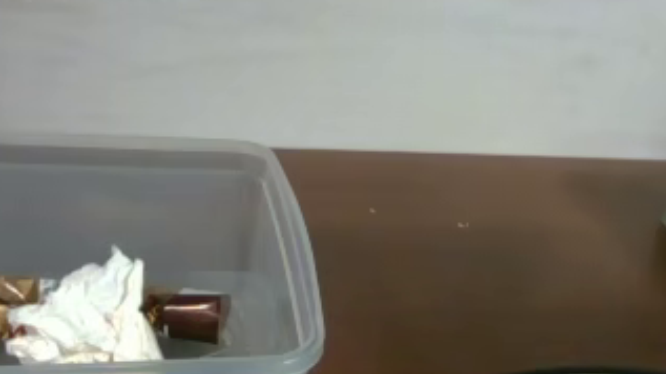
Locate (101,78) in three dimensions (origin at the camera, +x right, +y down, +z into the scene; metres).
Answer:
(-0.195, -0.090, 0.586)

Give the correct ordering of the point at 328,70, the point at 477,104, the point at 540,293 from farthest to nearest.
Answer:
the point at 477,104 → the point at 328,70 → the point at 540,293

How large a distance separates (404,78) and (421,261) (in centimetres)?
21.3

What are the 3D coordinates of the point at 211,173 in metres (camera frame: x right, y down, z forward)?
(-0.064, -0.007, 0.364)

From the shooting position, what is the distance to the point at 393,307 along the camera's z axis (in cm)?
43.2

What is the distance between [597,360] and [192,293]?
9.63 inches

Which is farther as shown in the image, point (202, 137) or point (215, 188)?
point (202, 137)

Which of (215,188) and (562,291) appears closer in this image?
(215,188)

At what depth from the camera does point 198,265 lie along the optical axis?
0.396 meters

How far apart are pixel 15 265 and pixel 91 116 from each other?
242mm

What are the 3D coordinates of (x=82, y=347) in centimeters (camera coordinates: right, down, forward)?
(-10.8, 6.9, 28.8)

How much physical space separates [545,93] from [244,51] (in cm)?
29.2

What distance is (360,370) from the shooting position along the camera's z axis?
373 millimetres

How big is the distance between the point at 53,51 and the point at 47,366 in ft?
1.415

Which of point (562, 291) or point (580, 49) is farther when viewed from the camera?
point (580, 49)

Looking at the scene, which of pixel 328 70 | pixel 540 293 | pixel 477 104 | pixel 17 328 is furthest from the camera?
pixel 477 104

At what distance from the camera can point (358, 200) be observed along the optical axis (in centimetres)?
56.5

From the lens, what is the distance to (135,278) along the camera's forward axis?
1.079 feet

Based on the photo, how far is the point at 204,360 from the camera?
0.206m

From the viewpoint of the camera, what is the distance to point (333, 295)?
17.22 inches

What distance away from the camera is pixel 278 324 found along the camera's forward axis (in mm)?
267

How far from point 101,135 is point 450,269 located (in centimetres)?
32.9

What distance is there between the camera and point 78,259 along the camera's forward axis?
15.14 inches
